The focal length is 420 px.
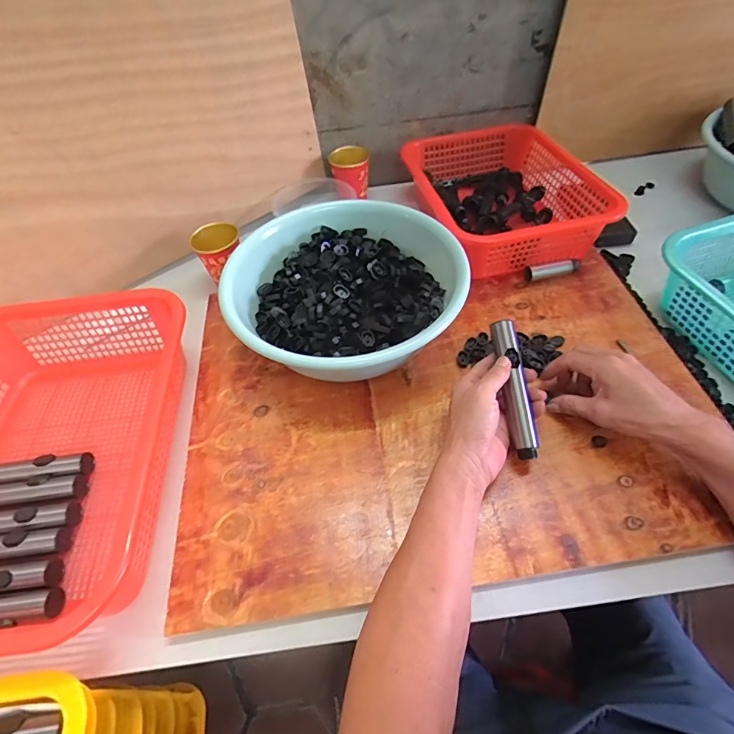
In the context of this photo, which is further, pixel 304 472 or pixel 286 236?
pixel 286 236

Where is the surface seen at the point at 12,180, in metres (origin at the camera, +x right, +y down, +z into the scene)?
(-0.437, -0.230, 0.523)

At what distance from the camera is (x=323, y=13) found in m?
0.616

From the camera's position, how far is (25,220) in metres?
0.556

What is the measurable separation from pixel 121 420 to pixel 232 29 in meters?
0.552

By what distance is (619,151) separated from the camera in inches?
33.99

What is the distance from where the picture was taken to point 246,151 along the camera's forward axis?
26.94 inches

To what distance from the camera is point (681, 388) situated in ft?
1.652

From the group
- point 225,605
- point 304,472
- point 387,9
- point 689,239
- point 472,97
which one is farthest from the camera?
point 472,97

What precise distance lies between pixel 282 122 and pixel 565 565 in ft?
2.406

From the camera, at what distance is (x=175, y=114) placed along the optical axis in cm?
60.2

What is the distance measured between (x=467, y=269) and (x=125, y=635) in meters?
0.518

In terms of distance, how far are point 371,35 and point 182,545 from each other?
0.742 metres

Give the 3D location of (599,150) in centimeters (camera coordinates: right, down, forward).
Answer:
(47.5, -44.2, 86.4)

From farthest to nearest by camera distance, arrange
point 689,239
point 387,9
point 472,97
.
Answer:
point 472,97, point 387,9, point 689,239

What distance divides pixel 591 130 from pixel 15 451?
3.433 ft

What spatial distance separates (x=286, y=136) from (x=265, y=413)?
483 mm

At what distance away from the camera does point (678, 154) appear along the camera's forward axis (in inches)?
33.57

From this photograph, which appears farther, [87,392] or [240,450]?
[87,392]

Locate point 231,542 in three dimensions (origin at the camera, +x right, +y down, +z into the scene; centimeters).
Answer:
(-13.6, 17.7, 42.7)

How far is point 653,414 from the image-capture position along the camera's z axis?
16.32 inches

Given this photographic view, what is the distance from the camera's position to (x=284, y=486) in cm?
46.0
